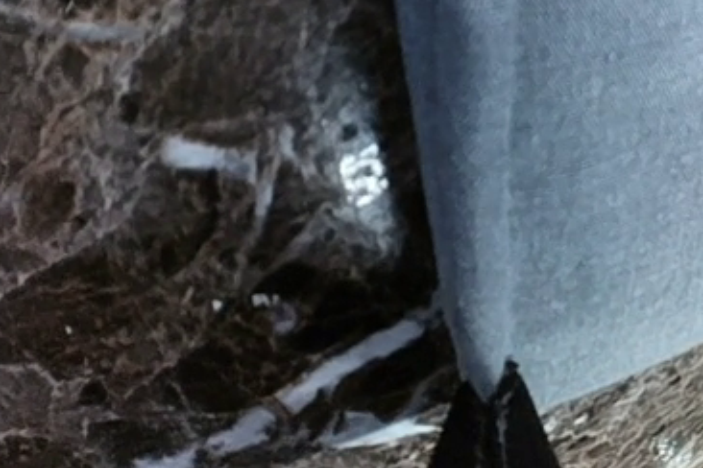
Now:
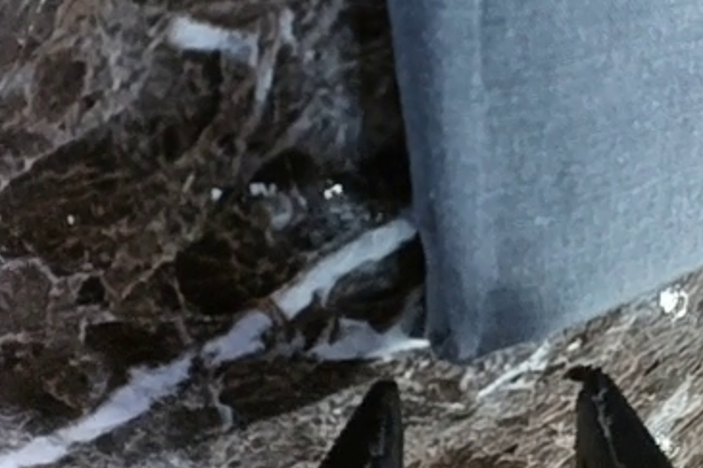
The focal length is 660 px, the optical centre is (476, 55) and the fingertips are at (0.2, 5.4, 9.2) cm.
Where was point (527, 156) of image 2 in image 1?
[546, 249]
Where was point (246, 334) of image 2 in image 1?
[251, 429]
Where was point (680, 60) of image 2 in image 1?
out of view
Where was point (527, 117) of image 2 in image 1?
[549, 217]
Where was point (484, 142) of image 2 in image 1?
[509, 244]
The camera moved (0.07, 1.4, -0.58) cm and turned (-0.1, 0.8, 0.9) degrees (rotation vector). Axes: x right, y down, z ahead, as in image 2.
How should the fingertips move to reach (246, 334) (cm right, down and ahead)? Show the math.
Same point in image 1: (251, 429)
Lens distortion: too large to triangulate
Depth: about 8.8 cm
Right of the camera: about -3.4 cm
Down from the camera: about 4.1 cm
From the fingertips = (right, down, depth) - fingertips = (-3.4, 4.1, 8.8) - (0.2, 5.4, 9.2) = (-3.6, -1.3, -0.4) cm
Between the fingers? maybe
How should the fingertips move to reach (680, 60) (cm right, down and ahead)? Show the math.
Same point in image 1: out of view, so can't triangulate
Depth: about 9.3 cm
Right of the camera = (x - centre x) * depth / focal length = (680 - 476) * 9.3 / 660 = 2.9 cm
Down from the camera = (y - centre y) * depth / focal length = (60 - 55) * 9.3 / 660 = 0.1 cm
From the fingertips = (right, down, depth) - fingertips = (2.9, 0.1, 9.3) - (0.2, 5.4, 9.2) = (2.7, -5.3, 0.1) cm
Between the fingers? no
